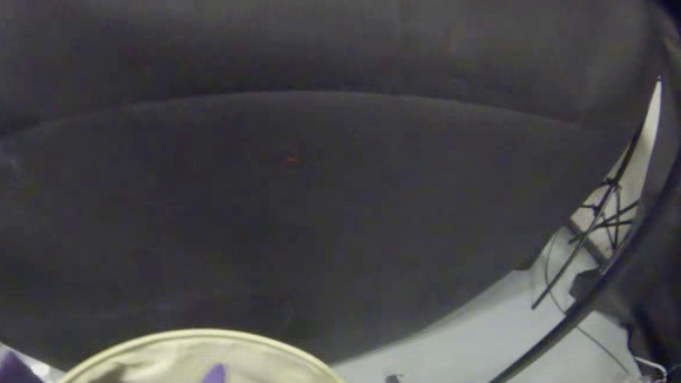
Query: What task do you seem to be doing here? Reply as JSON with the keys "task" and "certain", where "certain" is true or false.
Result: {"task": "moving or reaching near a round cream container", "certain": false}
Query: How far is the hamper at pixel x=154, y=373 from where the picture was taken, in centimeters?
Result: ~33.1 cm
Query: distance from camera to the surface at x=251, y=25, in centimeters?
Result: ~32.2 cm
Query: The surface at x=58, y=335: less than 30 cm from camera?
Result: nope
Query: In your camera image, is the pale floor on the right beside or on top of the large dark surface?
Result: The pale floor shows beside the large dark surface, past its curved edge.
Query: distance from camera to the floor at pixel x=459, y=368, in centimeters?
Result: ~82.1 cm
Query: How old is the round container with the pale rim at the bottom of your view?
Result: I can't tell its age from this photo.
